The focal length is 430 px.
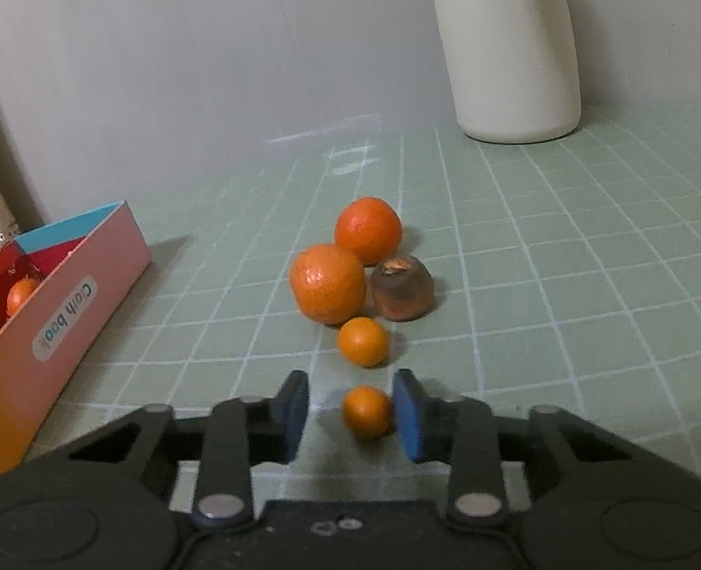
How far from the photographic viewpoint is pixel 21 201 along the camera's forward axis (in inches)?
24.67

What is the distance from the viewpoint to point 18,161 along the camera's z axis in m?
0.591

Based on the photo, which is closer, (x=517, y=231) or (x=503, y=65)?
(x=517, y=231)

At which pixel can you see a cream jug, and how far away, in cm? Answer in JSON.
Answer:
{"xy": [508, 27], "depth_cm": 29.0}

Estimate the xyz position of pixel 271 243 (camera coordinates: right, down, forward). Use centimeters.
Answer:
(-5.7, -2.9, 30.8)

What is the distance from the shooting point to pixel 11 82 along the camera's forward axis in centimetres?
50.3

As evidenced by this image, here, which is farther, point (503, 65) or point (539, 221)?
point (503, 65)

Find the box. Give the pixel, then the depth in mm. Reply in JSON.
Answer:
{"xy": [40, 325], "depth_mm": 208}

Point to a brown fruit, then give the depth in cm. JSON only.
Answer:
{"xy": [401, 288], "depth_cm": 19.1}

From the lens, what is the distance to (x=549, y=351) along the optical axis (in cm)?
16.4

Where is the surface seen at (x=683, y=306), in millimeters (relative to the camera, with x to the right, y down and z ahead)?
(153, 10, 157)

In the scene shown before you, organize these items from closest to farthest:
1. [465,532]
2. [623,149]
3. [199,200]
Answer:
[465,532]
[623,149]
[199,200]

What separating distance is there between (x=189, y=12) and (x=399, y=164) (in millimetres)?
338

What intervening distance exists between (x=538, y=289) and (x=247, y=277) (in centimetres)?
17.7

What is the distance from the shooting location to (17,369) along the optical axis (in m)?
0.183

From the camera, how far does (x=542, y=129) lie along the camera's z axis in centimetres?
33.7

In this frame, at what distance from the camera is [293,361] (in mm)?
200

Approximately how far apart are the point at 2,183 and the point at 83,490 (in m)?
0.836

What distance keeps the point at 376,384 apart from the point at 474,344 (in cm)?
4.5

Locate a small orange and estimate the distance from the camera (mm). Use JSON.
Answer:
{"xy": [366, 410], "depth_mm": 146}

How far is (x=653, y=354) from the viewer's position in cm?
14.3
